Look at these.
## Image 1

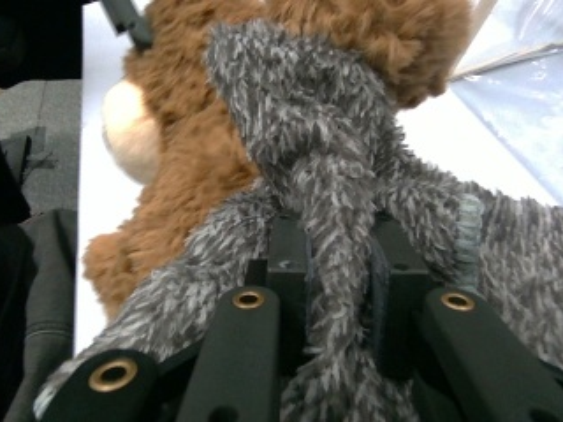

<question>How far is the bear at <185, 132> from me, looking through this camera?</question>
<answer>17.4 cm</answer>
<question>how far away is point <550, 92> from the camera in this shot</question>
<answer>30.7 cm</answer>
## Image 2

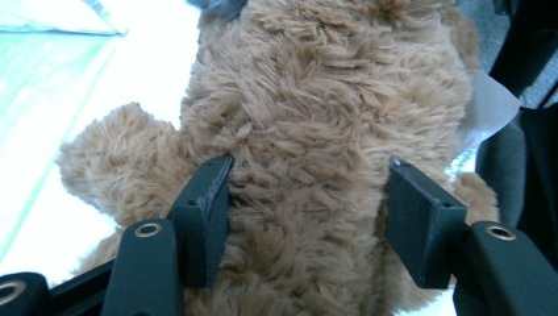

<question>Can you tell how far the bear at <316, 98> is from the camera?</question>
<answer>9.7 cm</answer>
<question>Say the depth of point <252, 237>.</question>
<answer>9.1 cm</answer>
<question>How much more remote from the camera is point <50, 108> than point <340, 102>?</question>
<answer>14.7 cm</answer>
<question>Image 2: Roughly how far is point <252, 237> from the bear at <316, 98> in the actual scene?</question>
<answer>5.1 cm</answer>
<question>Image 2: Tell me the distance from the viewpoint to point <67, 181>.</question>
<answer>11.3 cm</answer>
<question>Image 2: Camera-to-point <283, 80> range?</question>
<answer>10.0 cm</answer>
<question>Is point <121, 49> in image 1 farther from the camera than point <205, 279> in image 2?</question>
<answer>yes</answer>
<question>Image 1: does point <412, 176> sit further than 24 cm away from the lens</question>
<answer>no</answer>
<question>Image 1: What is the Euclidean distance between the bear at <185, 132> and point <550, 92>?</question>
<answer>30.2 cm</answer>
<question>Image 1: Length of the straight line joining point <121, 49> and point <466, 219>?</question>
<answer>40.0 cm</answer>
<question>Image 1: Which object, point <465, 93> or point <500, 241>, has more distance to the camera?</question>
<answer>point <465, 93></answer>
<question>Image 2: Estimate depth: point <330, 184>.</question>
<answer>9.2 cm</answer>
